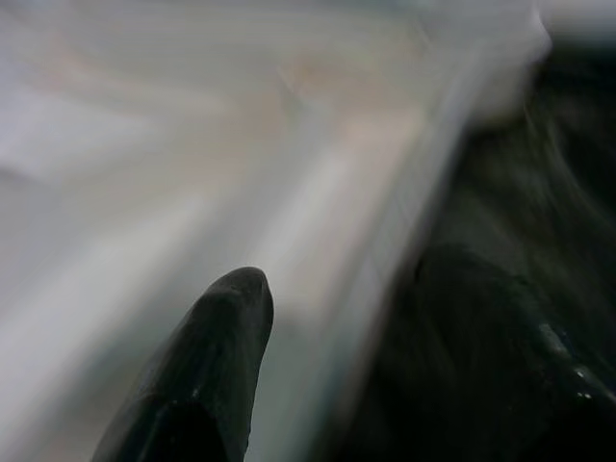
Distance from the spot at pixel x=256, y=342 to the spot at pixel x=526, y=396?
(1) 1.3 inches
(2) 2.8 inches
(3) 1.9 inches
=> 3
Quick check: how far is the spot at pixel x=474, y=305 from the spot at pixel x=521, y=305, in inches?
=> 0.4 inches
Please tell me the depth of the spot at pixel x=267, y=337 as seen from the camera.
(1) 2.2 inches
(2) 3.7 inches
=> 2
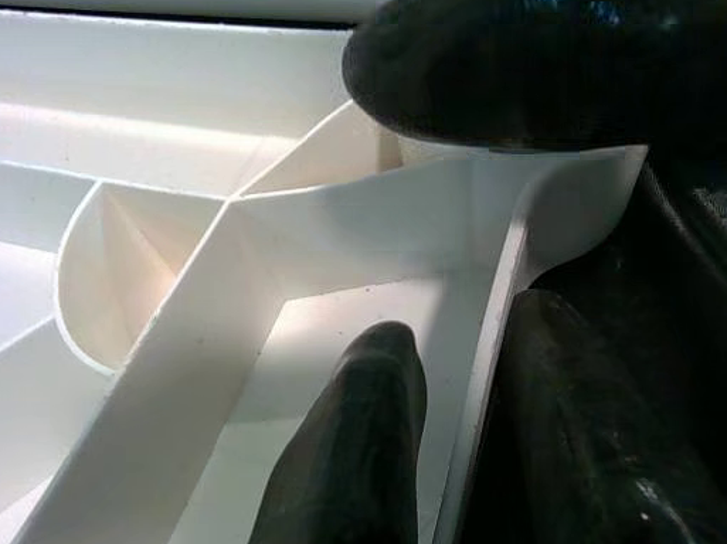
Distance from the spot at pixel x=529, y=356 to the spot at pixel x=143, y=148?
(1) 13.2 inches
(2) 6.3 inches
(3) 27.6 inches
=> 2
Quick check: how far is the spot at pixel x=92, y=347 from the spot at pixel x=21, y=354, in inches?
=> 0.6 inches
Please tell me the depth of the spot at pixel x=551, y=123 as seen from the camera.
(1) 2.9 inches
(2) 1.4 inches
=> 1
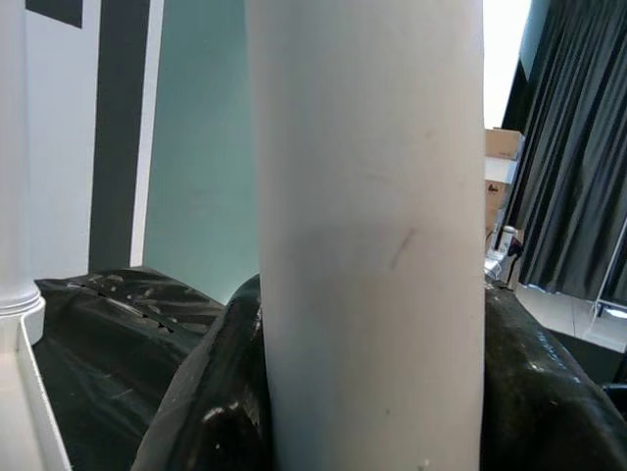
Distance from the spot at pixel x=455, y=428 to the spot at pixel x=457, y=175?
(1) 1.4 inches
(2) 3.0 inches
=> 1
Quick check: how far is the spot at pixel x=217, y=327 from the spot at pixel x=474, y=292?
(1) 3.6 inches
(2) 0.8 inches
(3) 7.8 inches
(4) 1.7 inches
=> 4
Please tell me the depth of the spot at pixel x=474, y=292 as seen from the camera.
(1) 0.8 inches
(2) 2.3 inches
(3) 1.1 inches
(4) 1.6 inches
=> 2
